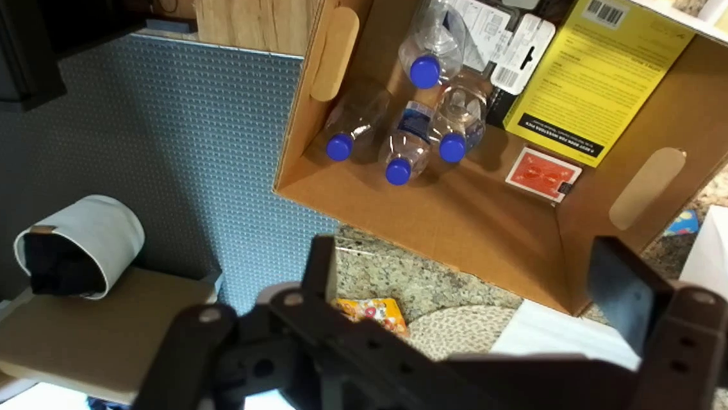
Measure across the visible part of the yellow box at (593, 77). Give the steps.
True span ≈ 14.2 cm
Edge pixels: (547, 49), (641, 106)
Span in pixels = √((641 − 547)² + (106 − 49)²) = 110 px
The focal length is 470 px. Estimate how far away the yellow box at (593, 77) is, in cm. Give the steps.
Depth = focal length × true span / span in pixels = 470 × 14.2 / 110 = 60.7 cm
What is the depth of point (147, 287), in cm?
218.8
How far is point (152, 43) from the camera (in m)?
1.677
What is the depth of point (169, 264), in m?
2.319
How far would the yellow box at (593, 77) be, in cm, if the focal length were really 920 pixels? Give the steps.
Depth = focal length × true span / span in pixels = 920 × 14.2 / 110 = 118.8 cm
